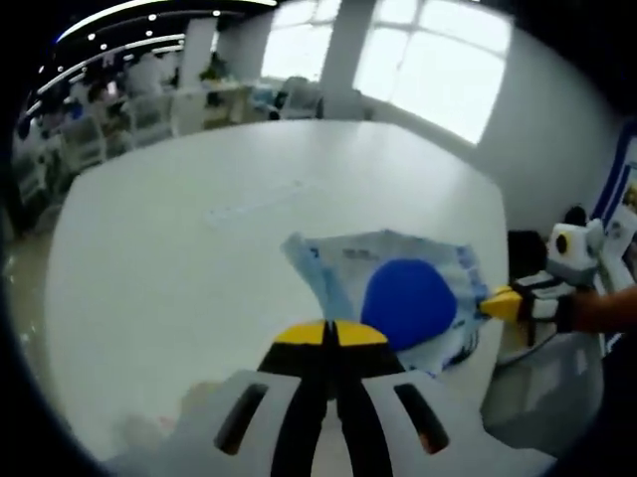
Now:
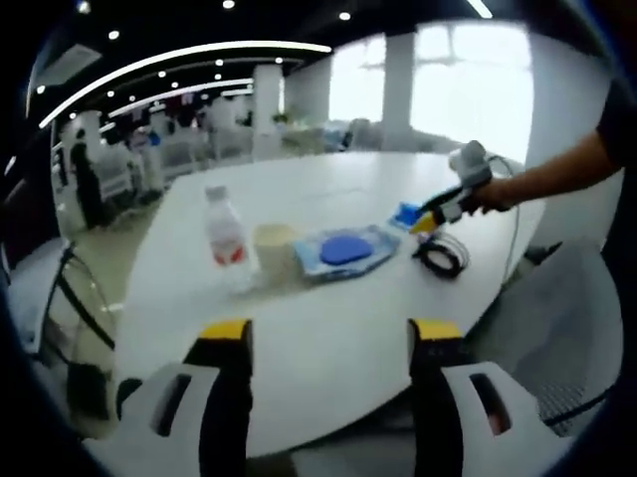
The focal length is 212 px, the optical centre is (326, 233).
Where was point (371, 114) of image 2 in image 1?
[310, 73]
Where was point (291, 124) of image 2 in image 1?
[218, 81]
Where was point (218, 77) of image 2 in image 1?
[149, 33]
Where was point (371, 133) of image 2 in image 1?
[309, 95]
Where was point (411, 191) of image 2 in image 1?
[379, 189]
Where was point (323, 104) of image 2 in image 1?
[258, 60]
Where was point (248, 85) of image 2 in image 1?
[179, 41]
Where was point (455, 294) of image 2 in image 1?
[464, 378]
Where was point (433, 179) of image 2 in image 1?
[396, 163]
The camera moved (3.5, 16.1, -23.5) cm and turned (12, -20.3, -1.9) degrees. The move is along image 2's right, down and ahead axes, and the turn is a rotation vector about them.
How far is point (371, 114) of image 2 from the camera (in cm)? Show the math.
Same point in image 1: (310, 73)
Lens distortion: too large to triangulate
Depth ≈ 327.1 cm
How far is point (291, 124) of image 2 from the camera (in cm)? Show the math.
Same point in image 1: (218, 81)
Lens distortion: too large to triangulate
Depth ≈ 328.9 cm
